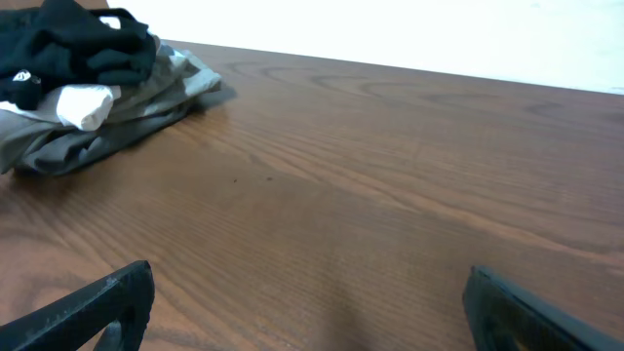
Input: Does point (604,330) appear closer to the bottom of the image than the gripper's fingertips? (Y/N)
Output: Y.
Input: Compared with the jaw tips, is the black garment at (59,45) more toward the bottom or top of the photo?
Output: The black garment at (59,45) is nearer the top of the photo than the jaw tips.
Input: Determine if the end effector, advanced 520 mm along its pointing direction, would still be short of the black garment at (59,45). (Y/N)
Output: N
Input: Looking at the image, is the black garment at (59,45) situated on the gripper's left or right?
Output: That's left.
